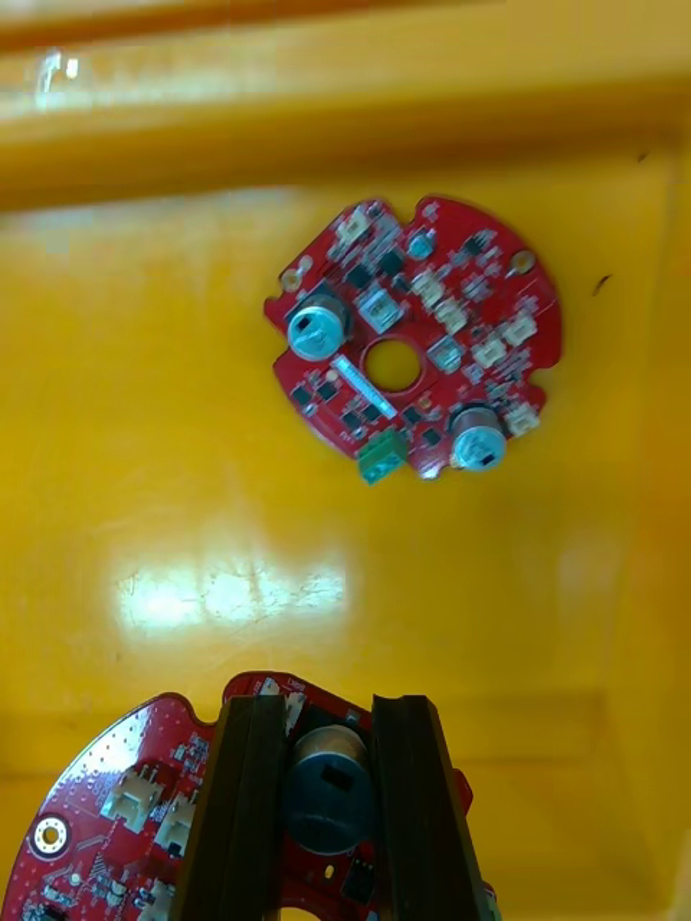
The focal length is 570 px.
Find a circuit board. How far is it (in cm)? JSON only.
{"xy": [474, 308], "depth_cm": 17.2}
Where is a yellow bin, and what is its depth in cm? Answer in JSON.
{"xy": [154, 487], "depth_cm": 21.6}
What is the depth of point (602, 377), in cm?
19.2
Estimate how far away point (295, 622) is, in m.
0.240
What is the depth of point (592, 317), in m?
0.184
